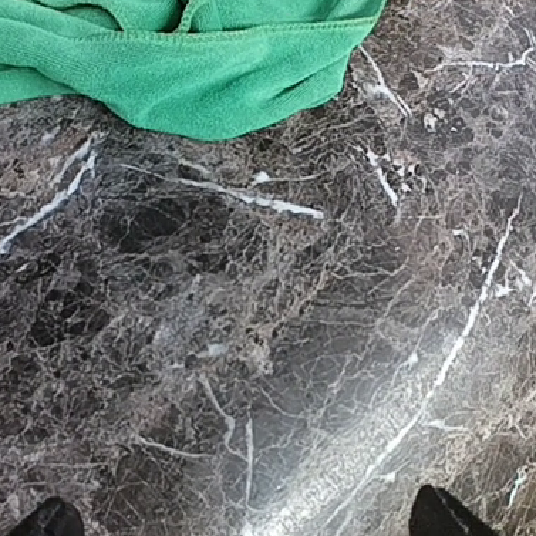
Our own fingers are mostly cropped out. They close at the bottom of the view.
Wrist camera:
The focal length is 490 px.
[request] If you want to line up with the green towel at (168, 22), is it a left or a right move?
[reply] The answer is left.
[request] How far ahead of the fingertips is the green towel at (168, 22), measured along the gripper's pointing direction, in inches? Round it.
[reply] 8 in.
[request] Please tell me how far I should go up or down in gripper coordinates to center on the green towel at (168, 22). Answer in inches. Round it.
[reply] It's 4 in up.
